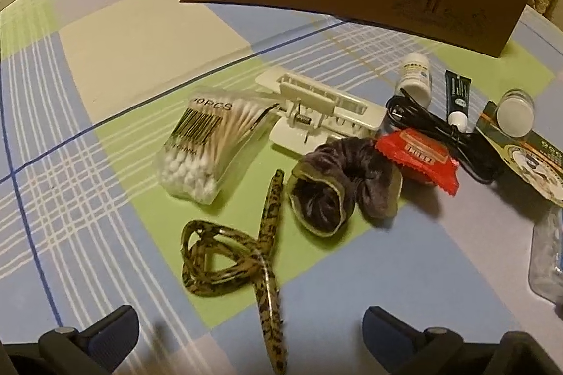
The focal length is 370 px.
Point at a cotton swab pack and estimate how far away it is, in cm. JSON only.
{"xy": [208, 143], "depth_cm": 20.3}
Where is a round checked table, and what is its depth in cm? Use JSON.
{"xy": [9, 182], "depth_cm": 23.2}
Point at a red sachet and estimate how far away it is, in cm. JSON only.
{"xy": [418, 158], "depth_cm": 18.8}
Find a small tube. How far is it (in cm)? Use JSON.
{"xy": [459, 96], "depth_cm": 24.8}
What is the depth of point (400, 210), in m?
0.21
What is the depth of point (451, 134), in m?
0.22
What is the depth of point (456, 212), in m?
0.21
